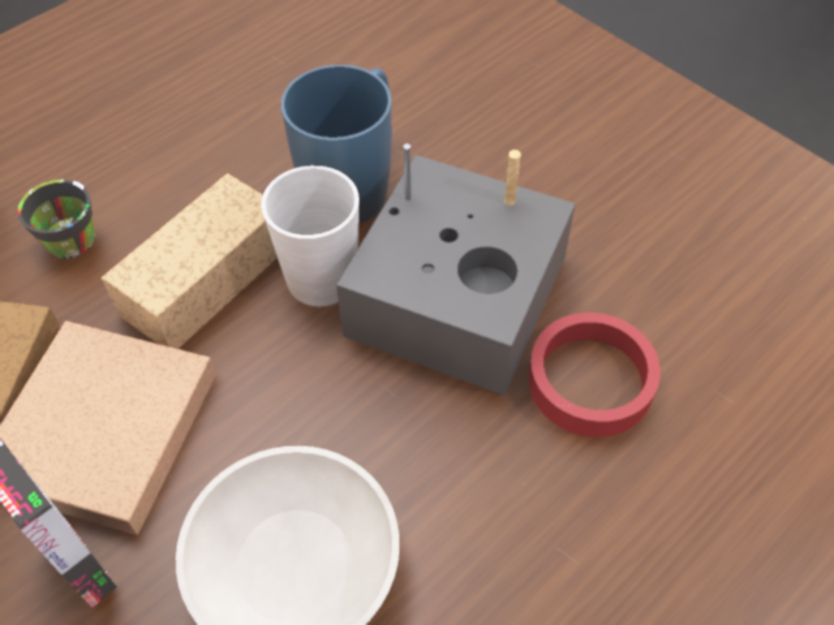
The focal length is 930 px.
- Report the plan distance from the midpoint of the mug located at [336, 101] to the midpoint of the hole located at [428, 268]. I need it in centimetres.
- 15.1 centimeters.
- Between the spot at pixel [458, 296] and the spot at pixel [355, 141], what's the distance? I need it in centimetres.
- 14.6 centimeters.
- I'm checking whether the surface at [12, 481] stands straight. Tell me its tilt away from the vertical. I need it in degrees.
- 90°.
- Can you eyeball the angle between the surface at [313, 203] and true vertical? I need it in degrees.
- 4°.
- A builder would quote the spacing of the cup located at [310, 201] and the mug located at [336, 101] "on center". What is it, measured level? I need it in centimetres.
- 9.2 centimeters.
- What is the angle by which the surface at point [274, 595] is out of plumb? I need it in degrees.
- 90°.
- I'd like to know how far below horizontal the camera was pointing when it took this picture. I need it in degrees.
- 55°.
